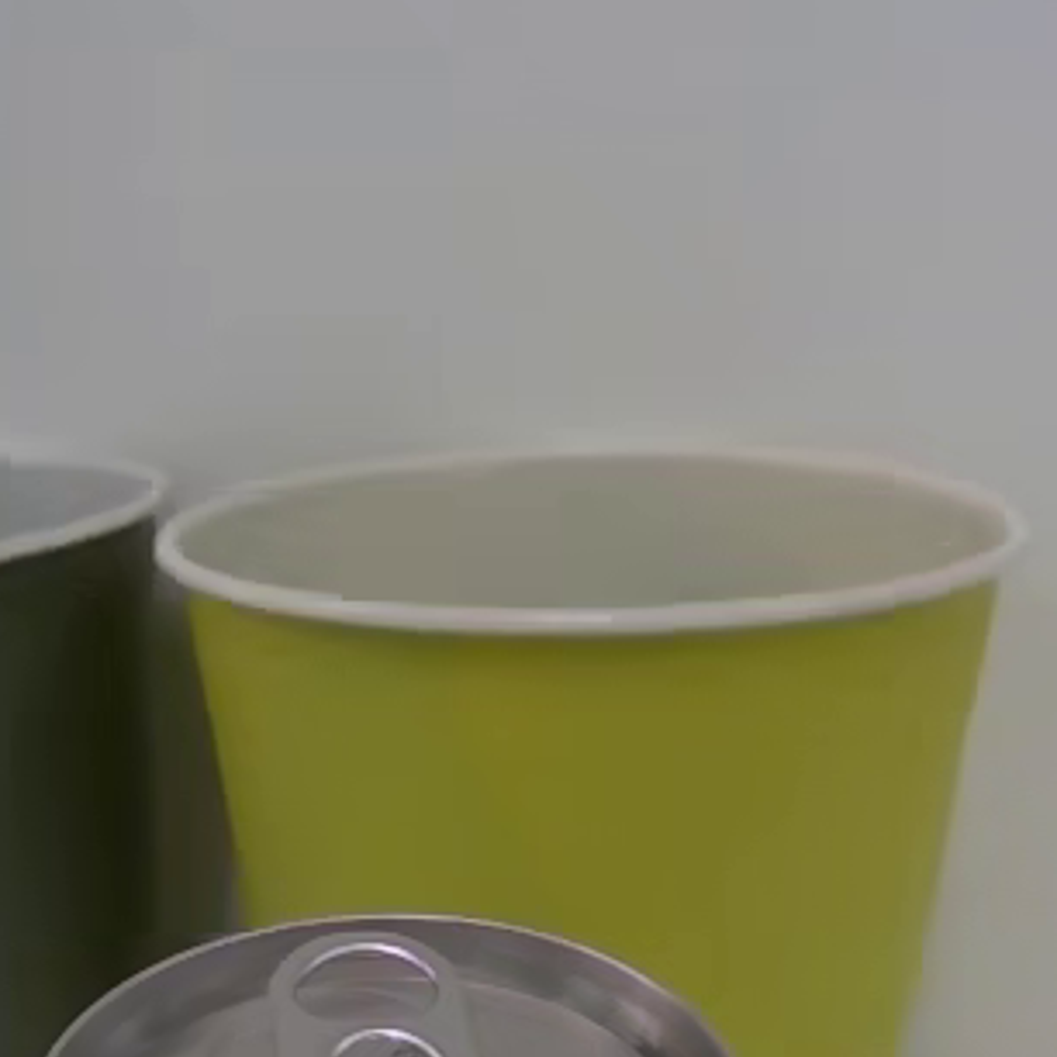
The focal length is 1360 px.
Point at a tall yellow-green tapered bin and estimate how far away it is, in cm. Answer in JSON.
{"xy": [744, 737], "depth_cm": 25.4}
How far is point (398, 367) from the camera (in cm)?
42.0
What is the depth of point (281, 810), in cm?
29.7
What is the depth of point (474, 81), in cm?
38.6
